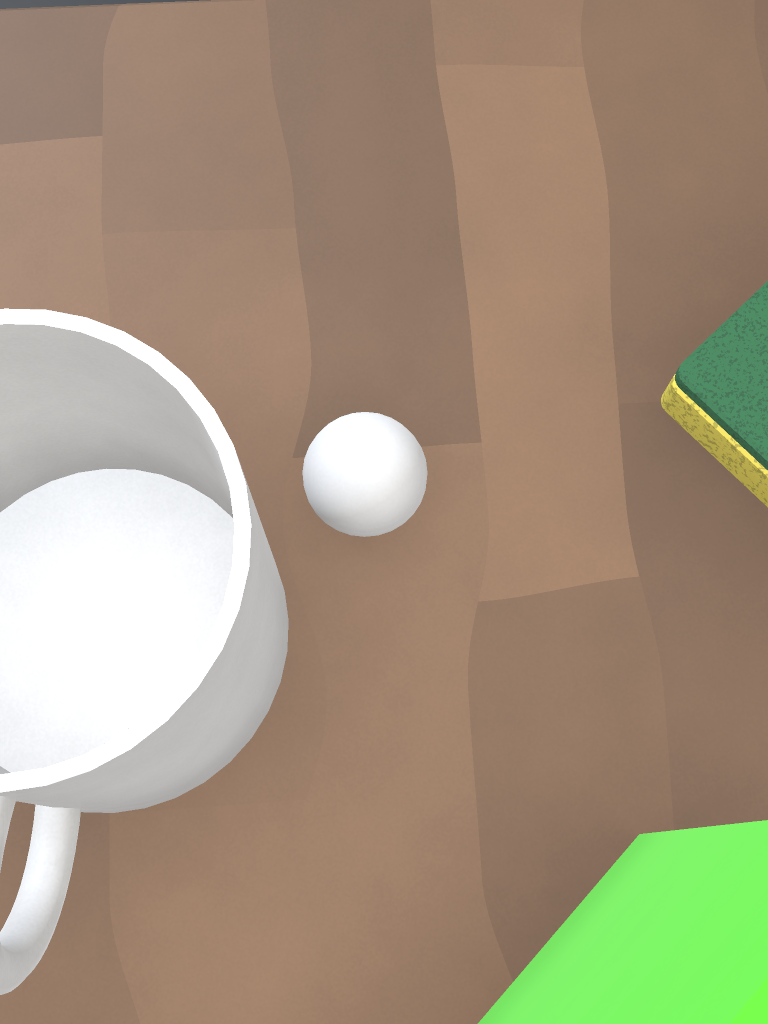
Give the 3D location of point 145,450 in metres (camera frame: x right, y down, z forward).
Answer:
(-0.056, -0.014, 0.321)

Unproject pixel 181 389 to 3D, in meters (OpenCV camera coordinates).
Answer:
(-0.036, -0.022, 0.246)

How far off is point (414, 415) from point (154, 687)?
9.4 cm

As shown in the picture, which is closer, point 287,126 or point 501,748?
point 501,748

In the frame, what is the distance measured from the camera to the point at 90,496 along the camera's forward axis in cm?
33.9

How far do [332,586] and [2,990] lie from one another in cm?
12.2

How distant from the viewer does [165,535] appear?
1.104ft

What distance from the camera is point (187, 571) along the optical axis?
1.097ft

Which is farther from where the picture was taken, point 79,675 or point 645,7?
point 645,7

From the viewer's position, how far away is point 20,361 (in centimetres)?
26.7

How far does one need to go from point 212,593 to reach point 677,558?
115 mm

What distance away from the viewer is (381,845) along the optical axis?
32.2cm

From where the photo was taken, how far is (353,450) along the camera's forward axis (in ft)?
1.034

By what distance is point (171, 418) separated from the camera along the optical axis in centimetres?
27.9

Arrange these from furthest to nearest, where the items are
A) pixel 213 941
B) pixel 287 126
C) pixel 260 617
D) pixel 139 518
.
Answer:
pixel 287 126 > pixel 139 518 > pixel 213 941 > pixel 260 617

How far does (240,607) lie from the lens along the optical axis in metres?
0.237

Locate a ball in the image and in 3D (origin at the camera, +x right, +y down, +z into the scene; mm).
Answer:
(365,474), at (-4, -9, 314)

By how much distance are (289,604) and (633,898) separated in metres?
0.114
